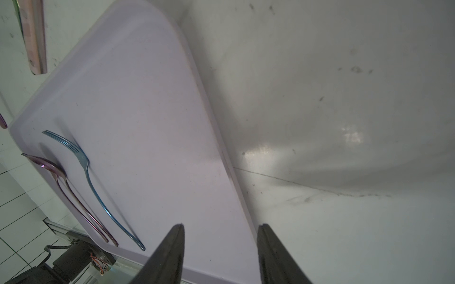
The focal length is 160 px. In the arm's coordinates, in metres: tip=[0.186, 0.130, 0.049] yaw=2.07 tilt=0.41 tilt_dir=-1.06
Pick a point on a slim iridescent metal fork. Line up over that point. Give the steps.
Slim iridescent metal fork: pixel (68, 144)
Spot straight below the gripper: (240, 195)
Error right in the image ≈ -0.218 m
Error up in the image ≈ -0.002 m
Image right, in the arm's axes = (cos(yaw), sin(yaw)) = (cos(2.07), sin(2.07)) = (-0.479, 0.878)
Image up, in the arm's axes = (-sin(yaw), cos(yaw)) = (-0.878, -0.479)
Move = error right × image right + error up × image up = -0.218 × (-0.479, 0.878) + (-0.002) × (-0.878, -0.479) = (0.106, -0.190) m
New position = tip + move = (0.186, 0.130) + (0.106, -0.190) = (0.292, -0.060) m
Distance to move = √(0.106² + (-0.190)²) = 0.218 m
Lined up already (within 0.02 m)? 0.218 ≥ 0.02, so no
